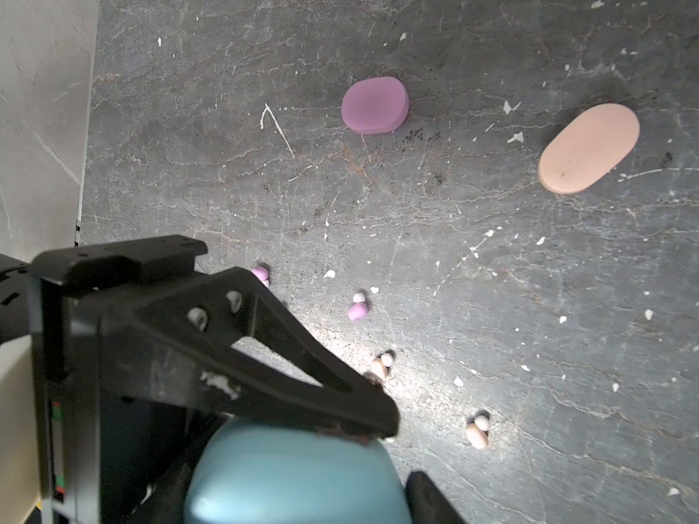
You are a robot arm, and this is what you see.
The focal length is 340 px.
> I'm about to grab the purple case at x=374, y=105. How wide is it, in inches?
2.4 inches
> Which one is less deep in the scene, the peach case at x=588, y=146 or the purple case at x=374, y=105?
the peach case
